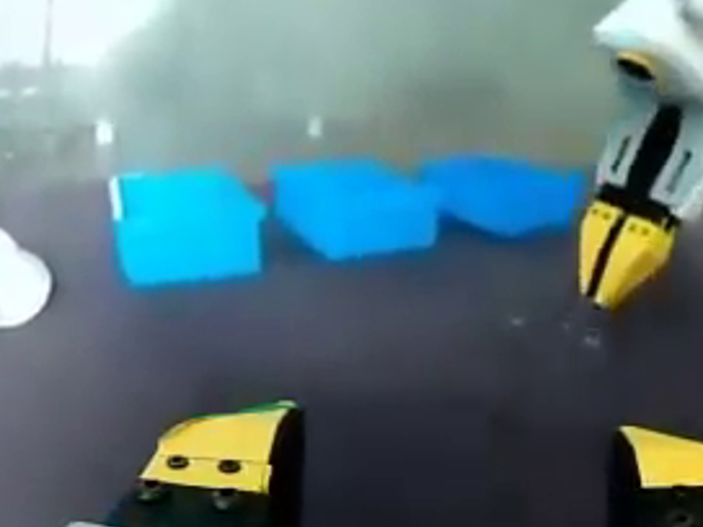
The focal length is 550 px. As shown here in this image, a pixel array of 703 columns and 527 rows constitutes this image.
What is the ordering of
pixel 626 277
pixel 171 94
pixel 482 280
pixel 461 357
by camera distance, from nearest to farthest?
pixel 626 277 → pixel 461 357 → pixel 482 280 → pixel 171 94

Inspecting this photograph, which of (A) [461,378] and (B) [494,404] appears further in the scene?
(A) [461,378]

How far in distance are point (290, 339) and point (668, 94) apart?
0.264 meters

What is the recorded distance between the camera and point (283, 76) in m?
0.738

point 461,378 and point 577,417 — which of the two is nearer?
point 577,417

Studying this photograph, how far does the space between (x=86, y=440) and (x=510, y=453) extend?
19.3cm

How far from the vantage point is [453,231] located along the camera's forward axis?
21.88 inches

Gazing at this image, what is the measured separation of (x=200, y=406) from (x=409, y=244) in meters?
0.278

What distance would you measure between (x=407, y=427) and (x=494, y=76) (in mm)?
790

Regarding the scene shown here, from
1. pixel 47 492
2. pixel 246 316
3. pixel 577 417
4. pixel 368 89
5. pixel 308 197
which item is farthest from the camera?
pixel 368 89

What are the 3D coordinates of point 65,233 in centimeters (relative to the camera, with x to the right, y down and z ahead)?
(-28.7, -1.9, 49.4)

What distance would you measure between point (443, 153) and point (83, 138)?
22.54 inches

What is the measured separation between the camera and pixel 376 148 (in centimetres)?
84.5

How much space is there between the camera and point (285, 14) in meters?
0.706

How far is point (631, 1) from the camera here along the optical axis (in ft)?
0.791

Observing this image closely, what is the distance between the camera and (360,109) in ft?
2.657

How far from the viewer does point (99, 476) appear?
8.10 inches

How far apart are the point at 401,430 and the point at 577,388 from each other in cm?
10.2

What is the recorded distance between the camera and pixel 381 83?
809 mm

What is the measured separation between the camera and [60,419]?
23.7 centimetres

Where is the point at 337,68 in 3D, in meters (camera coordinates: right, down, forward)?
(-0.027, -0.283, 0.769)

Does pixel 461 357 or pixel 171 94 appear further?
pixel 171 94

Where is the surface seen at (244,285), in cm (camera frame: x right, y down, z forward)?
(-8.1, 1.7, 40.6)
